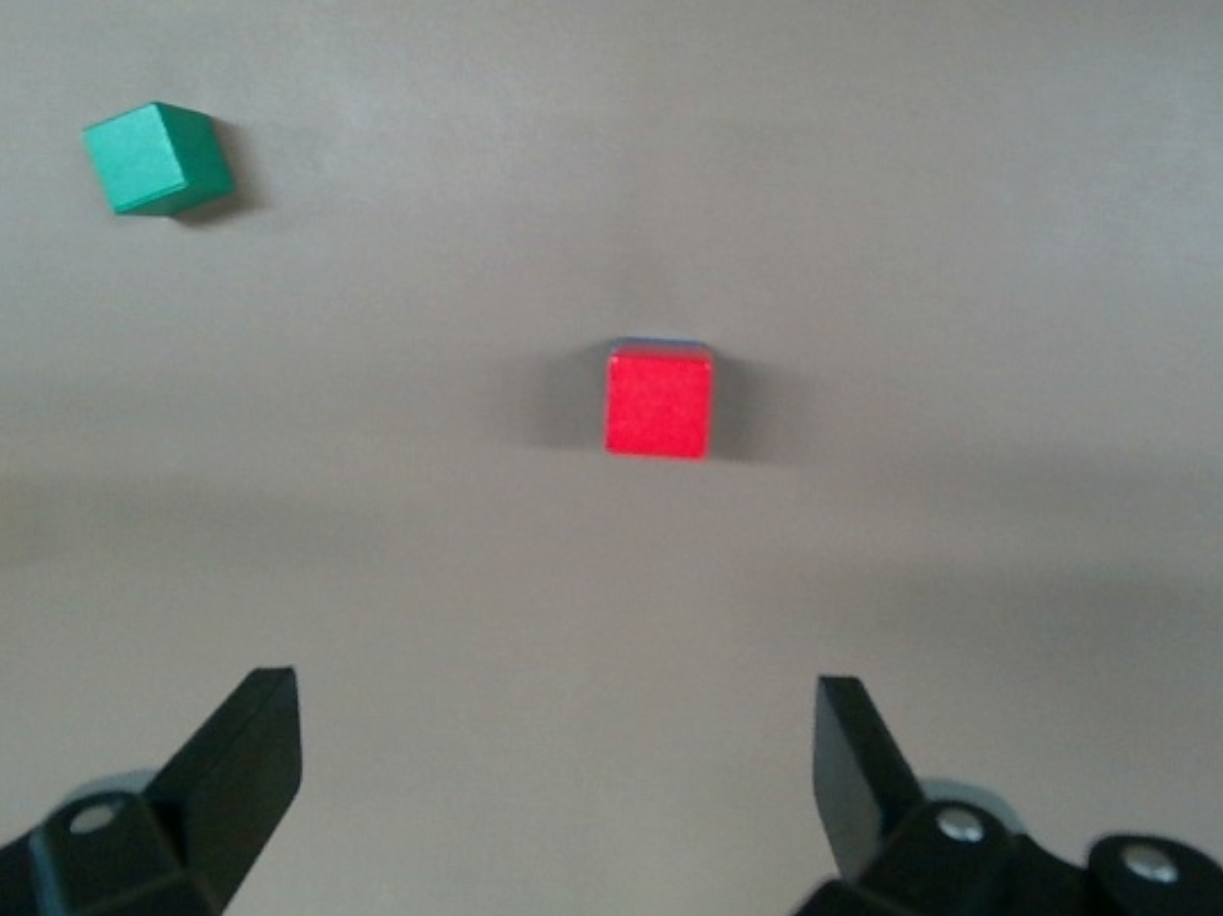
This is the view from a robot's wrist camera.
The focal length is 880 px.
The block at (155, 155) less wide than 0.03 meters?

no

Depth reading at the block at (155, 155)? Round it.

around 0.48 meters

